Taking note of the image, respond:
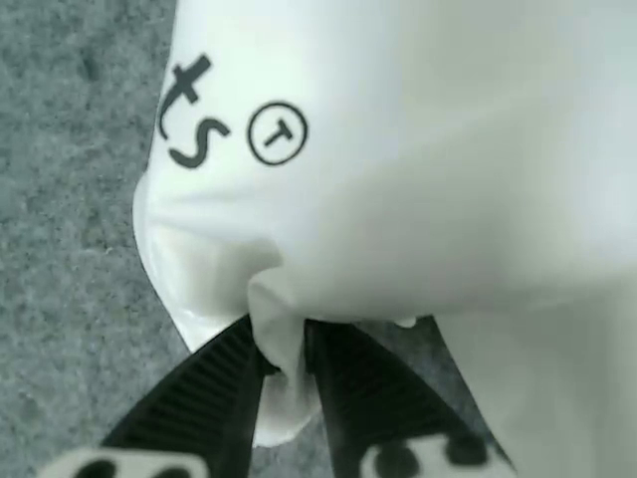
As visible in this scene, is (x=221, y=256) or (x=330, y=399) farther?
(x=221, y=256)

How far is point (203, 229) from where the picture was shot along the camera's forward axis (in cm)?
13.4

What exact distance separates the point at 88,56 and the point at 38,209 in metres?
0.049

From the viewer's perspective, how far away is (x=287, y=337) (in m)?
0.136

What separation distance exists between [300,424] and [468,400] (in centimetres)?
5.3

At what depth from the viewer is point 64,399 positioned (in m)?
0.143

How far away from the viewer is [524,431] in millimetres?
138

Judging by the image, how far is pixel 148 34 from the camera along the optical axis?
0.132 m

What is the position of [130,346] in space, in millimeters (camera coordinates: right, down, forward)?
(-58, 33, 140)

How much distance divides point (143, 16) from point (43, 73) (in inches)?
1.40

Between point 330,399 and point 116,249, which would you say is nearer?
point 330,399

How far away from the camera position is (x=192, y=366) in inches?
4.54

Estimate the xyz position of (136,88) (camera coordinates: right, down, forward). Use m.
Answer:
(-0.053, -0.045, 0.134)

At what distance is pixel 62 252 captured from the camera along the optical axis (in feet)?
0.458

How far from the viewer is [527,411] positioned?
0.451 feet

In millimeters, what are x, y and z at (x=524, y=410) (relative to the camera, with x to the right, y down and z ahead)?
(63, 52, 138)

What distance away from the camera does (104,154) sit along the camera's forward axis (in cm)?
13.6

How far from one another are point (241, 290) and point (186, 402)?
0.135 ft

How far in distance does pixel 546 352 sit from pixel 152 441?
0.111 meters

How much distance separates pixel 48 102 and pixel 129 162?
3.1 centimetres
